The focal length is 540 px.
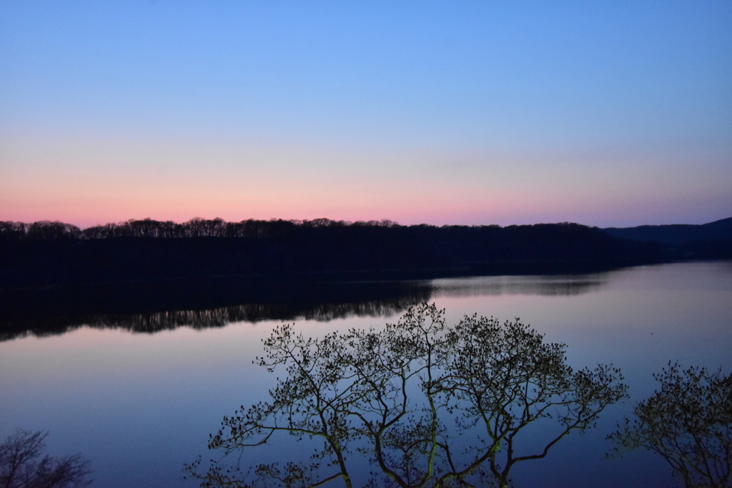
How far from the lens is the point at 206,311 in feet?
146

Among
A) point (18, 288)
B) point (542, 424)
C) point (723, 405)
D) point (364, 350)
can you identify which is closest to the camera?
point (723, 405)

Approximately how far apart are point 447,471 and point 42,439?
12.2 metres

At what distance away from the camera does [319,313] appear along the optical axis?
4053cm

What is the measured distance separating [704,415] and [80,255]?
269 ft

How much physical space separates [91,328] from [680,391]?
38.4 meters

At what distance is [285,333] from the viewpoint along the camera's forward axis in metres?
9.95

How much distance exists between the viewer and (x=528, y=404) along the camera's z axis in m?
9.92

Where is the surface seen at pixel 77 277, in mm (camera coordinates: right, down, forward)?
(-39591, 4612, 74625)

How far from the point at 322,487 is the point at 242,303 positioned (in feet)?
120

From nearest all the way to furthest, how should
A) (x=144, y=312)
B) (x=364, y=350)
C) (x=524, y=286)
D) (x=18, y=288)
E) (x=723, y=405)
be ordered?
(x=723, y=405) → (x=364, y=350) → (x=144, y=312) → (x=524, y=286) → (x=18, y=288)

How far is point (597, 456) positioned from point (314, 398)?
26.8 feet

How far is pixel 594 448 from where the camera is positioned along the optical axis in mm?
15555

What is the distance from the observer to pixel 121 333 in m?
36.7

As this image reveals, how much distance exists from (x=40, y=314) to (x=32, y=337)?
37.3 feet

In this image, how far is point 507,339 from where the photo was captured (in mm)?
10070

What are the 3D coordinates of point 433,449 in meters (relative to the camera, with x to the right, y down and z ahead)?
(1.20, 3.64, 9.62)

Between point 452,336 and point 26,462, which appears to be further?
point 26,462

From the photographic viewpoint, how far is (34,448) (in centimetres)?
1545

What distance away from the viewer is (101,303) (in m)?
53.0

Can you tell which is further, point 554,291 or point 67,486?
point 554,291

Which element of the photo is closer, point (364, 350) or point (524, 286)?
point (364, 350)

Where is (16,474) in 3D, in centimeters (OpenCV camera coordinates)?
(-827, 545, 1288)
